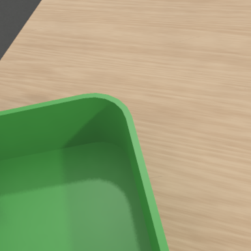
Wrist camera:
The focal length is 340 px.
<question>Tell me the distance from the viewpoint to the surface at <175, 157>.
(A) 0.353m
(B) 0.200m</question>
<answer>A</answer>
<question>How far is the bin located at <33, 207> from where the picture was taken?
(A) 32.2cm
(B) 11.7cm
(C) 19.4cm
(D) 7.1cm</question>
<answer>A</answer>
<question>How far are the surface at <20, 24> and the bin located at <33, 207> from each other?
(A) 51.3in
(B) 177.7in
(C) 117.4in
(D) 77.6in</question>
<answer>D</answer>
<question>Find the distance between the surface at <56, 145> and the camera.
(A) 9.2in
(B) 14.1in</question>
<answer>B</answer>
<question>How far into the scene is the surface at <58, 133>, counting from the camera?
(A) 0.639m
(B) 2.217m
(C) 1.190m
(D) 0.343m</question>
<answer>D</answer>
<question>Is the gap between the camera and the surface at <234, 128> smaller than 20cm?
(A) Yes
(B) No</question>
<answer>B</answer>
